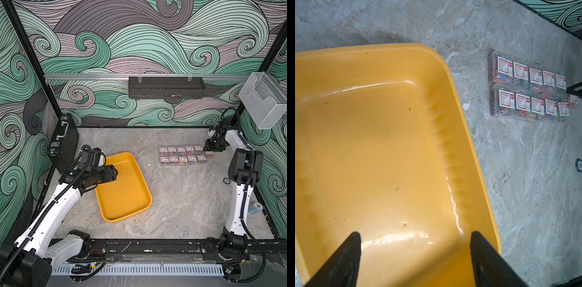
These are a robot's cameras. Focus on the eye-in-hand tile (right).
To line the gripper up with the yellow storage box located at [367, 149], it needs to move 8 cm to the left.
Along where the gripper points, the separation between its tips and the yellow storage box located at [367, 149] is 17 cm.
